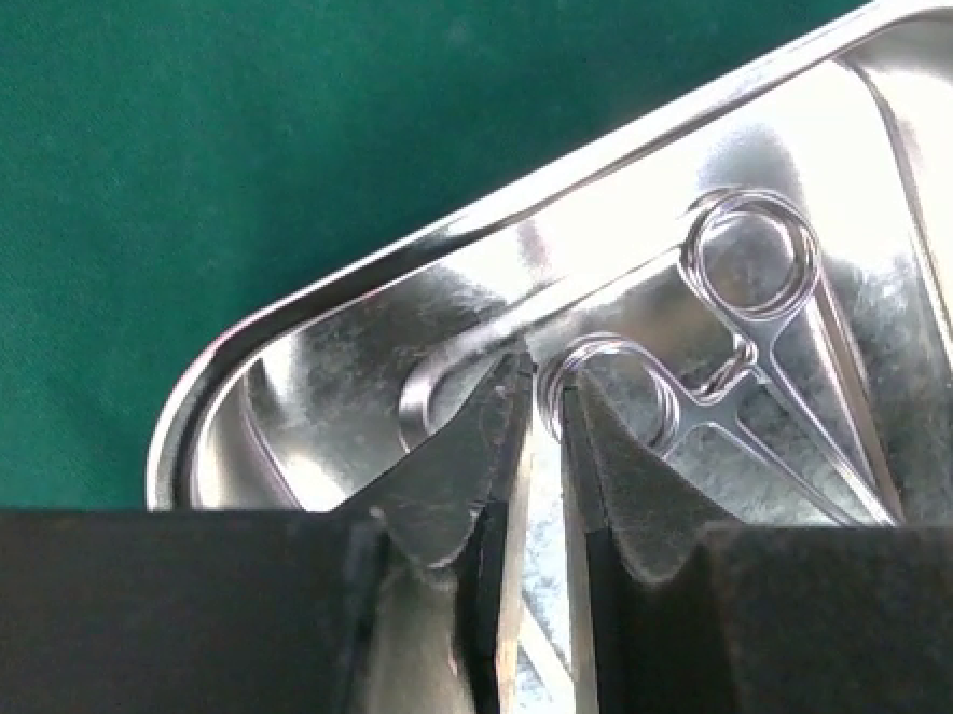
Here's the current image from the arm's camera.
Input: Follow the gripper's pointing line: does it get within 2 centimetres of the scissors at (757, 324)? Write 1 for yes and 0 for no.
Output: 0
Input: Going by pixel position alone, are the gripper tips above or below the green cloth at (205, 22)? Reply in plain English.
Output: The gripper tips appear below the green cloth at (205, 22) in the picture.
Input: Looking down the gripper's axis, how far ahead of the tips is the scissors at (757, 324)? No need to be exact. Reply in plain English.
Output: Depth-wise, along the approach, the scissors at (757, 324) lies in front of the fingers by 1 inch.
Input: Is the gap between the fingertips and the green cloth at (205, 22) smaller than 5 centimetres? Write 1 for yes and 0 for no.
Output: 0
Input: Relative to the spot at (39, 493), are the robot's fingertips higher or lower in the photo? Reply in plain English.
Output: The robot's fingertips are higher in the photo.
